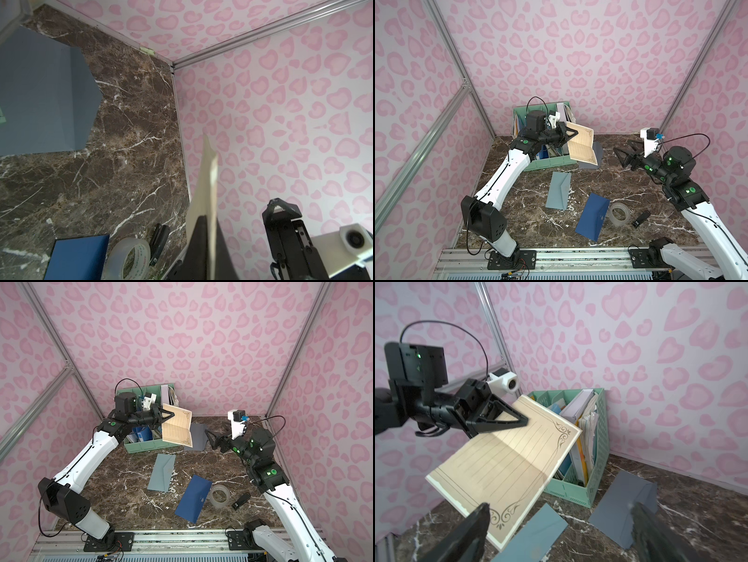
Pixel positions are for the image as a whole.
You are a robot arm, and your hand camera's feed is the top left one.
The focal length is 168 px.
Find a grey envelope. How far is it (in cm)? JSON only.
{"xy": [43, 96], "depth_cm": 32.2}
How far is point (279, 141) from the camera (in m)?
0.673
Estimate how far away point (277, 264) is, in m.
0.267
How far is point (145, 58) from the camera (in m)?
0.603
